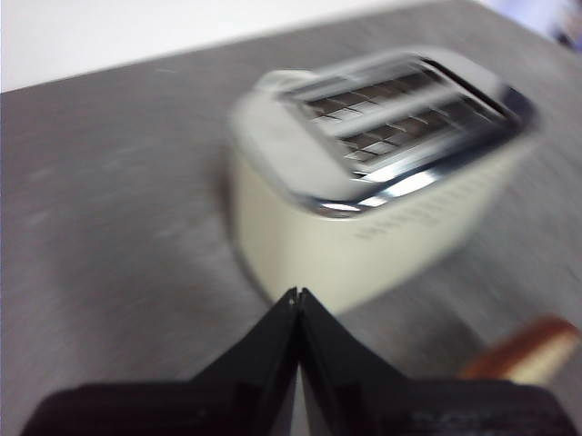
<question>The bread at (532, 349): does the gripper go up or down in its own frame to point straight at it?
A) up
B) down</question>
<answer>B</answer>
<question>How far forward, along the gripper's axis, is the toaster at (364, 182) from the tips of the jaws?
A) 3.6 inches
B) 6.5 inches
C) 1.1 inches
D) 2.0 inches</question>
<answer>B</answer>
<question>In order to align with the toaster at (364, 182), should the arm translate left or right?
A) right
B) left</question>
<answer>A</answer>
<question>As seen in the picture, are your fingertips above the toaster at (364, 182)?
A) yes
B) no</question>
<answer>B</answer>
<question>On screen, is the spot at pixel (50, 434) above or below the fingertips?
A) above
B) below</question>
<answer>B</answer>
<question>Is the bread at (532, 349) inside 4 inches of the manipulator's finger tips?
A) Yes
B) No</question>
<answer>B</answer>
